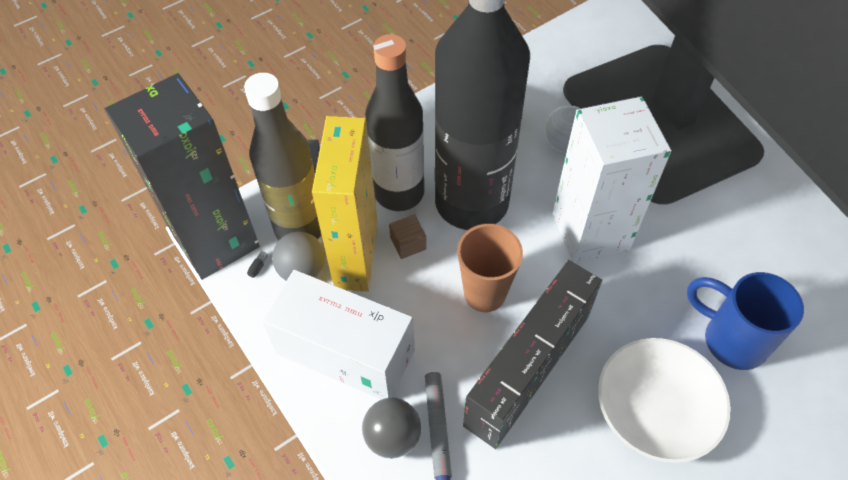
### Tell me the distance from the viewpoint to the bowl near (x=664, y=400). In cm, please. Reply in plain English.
Judging by eye, the bowl near (x=664, y=400) is 77.0 cm from the camera.

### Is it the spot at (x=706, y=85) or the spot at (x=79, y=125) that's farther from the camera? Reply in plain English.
Of the spot at (x=706, y=85) and the spot at (x=79, y=125), the camera is farther from the spot at (x=79, y=125).

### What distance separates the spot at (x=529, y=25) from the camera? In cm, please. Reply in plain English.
The depth of the spot at (x=529, y=25) is 208.6 cm.

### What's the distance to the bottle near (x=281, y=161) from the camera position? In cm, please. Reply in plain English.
The bottle near (x=281, y=161) lies at roughly 75.0 cm from the camera.

